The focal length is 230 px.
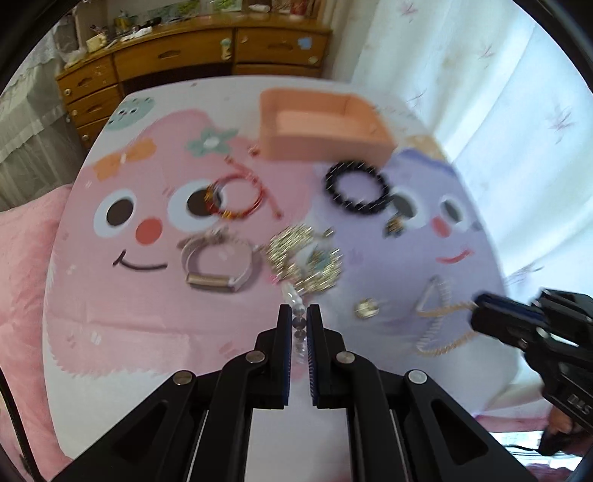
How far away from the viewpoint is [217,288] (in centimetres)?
20.1

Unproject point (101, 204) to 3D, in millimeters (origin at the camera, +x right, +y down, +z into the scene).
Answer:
(-248, -51, 219)

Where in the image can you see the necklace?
[436, 311]

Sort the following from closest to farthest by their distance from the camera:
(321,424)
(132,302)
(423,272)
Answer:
(321,424) < (132,302) < (423,272)

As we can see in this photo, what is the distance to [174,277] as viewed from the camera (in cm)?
19.9

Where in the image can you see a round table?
[88, 338]

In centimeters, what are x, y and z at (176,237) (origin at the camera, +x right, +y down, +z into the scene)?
(-12.3, -0.5, 21.7)

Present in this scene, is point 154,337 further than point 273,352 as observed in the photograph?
Yes

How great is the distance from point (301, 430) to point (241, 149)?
323 millimetres

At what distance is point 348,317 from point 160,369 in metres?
0.183

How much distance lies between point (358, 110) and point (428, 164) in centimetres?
15.2

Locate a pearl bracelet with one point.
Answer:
(294,300)

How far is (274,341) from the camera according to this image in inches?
3.43

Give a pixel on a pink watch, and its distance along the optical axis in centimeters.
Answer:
[216, 264], 21.2 centimeters

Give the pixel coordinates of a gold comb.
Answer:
(305, 262)

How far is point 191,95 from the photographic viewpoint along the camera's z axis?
1.128ft

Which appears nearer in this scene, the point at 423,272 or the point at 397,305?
the point at 397,305

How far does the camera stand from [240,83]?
14.97 inches

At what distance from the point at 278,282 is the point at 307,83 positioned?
0.421m

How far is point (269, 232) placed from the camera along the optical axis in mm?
236

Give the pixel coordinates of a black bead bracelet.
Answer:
[357, 190]

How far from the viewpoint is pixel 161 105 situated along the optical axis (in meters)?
0.323

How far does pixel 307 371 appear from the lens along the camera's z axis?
0.180m
